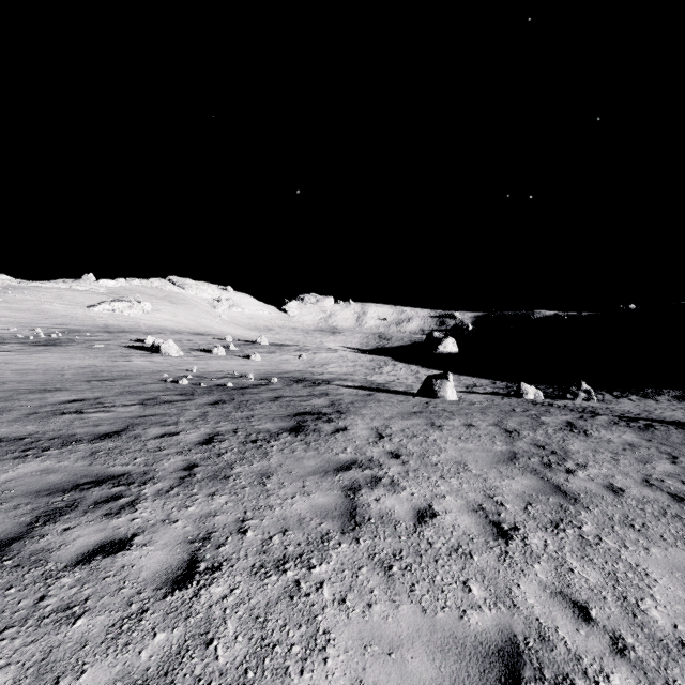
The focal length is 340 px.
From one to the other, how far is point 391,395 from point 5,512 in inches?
519

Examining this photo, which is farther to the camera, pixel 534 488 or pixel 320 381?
pixel 320 381

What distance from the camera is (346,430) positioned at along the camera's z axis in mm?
9016

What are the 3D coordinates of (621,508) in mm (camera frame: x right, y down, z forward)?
(4687, 2798, 5758)

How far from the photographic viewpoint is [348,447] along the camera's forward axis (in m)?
7.72

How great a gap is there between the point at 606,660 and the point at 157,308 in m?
82.5

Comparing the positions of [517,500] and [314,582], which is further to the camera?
[517,500]

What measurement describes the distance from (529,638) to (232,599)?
280 centimetres

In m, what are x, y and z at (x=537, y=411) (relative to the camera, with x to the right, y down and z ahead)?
(7.77, 2.74, 13.62)

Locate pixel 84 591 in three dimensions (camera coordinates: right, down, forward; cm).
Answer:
(-246, 237, 326)

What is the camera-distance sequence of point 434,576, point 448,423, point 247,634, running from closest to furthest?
1. point 247,634
2. point 434,576
3. point 448,423

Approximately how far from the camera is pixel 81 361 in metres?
20.2

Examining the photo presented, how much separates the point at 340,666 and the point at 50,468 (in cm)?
572

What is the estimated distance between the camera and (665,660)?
10.1ft

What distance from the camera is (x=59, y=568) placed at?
11.5 ft

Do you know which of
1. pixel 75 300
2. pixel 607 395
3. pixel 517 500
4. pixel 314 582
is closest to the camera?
pixel 314 582

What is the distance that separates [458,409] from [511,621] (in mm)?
10062

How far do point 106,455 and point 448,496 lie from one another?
6268 mm

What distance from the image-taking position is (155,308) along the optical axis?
72688 millimetres

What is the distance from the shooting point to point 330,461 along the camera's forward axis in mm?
6848

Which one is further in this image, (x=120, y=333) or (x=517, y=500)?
(x=120, y=333)

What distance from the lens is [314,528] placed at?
180 inches

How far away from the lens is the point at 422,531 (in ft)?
15.5
